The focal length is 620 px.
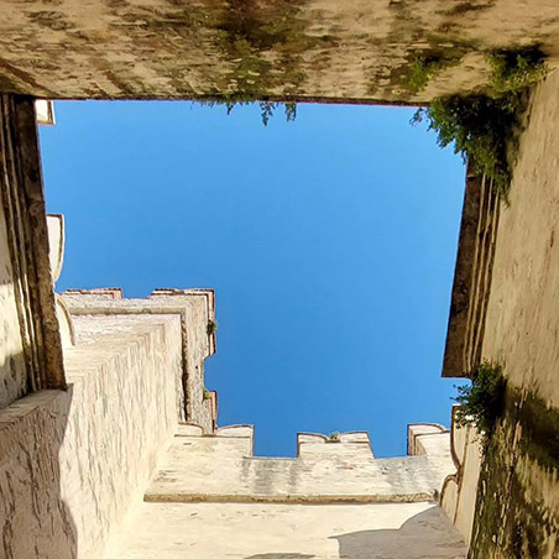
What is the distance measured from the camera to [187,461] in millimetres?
9238

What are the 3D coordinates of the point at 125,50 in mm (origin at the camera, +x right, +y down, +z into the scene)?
(-775, -1148, 3073)

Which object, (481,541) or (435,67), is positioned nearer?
(435,67)

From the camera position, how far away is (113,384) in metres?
6.32

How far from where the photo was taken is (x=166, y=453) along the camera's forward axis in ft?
30.9

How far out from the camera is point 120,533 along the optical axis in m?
6.32

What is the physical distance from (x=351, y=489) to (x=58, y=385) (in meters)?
5.06

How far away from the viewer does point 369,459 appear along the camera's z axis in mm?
9719

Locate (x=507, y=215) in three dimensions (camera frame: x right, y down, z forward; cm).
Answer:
(149, -42, 417)

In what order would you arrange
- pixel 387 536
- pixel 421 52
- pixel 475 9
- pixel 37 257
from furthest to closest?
pixel 387 536 > pixel 37 257 > pixel 421 52 > pixel 475 9

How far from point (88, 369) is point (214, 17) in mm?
3927

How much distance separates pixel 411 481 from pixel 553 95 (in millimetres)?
6543

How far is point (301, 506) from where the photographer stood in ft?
25.4

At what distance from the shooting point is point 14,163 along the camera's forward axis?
4.30 m

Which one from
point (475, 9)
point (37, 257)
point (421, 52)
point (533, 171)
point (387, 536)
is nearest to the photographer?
point (475, 9)

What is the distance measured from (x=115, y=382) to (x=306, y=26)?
4.65m

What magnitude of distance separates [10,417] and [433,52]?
127 inches

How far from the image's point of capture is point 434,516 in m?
7.04

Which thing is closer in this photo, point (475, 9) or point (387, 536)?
point (475, 9)

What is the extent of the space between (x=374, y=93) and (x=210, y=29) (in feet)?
4.28

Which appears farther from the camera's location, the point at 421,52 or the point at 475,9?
the point at 421,52

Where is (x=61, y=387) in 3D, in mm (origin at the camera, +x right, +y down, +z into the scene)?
(-1716, 850, 4752)

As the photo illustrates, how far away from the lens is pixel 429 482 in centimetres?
870
